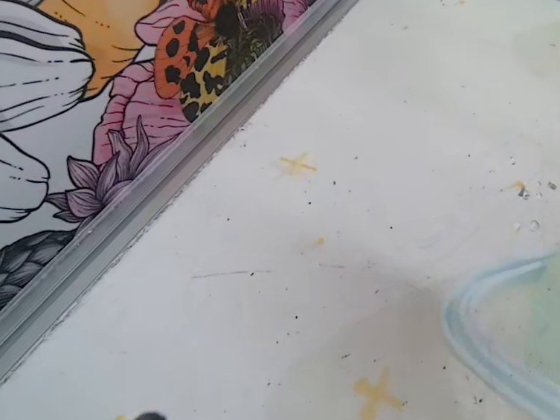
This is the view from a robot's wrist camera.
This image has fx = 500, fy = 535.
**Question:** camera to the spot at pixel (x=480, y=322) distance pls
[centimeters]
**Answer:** The spot at pixel (x=480, y=322) sits about 24.4 centimeters away.

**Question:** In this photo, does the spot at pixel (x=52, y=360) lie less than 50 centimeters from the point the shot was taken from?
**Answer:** yep

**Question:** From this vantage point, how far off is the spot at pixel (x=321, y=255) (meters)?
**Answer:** Somewhere near 0.280 meters.

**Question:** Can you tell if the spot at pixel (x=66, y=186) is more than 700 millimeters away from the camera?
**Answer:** nope

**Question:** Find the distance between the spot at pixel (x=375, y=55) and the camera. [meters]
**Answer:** Roughly 0.359 meters.

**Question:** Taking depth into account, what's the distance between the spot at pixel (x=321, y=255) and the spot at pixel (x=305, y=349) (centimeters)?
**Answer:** Just about 4.8 centimeters.

